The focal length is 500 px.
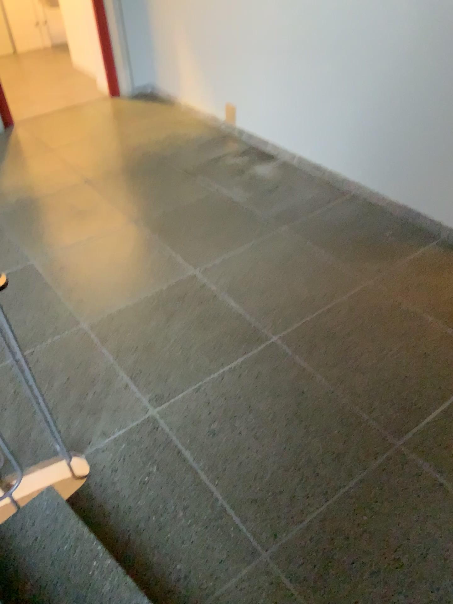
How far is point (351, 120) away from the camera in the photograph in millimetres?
3148

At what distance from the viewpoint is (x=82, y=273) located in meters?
2.86

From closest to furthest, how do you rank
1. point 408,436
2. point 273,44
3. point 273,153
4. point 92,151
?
point 408,436 < point 273,44 < point 273,153 < point 92,151

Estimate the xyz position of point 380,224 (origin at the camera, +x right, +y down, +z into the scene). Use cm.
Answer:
(95, -44, 309)

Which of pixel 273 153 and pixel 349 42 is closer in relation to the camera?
pixel 349 42

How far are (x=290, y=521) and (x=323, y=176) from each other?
246 centimetres

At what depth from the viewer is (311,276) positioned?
9.04 ft

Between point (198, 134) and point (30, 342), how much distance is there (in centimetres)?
255

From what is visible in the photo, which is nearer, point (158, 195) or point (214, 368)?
point (214, 368)

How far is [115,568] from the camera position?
1.53 meters

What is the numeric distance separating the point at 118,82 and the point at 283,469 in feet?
13.9

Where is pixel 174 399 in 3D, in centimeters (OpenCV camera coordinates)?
(-22, 45, 216)

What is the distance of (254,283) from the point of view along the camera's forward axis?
2.73 m

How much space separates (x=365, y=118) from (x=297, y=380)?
5.79 feet

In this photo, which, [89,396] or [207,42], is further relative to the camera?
[207,42]

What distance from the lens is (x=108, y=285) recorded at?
2.77 metres

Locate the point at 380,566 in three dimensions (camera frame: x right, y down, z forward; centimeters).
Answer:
(50, 87, 161)

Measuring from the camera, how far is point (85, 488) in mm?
1875

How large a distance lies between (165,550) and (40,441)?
0.74 metres

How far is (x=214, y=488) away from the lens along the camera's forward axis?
1.83 meters

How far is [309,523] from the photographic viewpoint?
1723 mm

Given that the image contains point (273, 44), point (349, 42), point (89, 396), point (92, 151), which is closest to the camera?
point (89, 396)

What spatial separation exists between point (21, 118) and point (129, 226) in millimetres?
2351
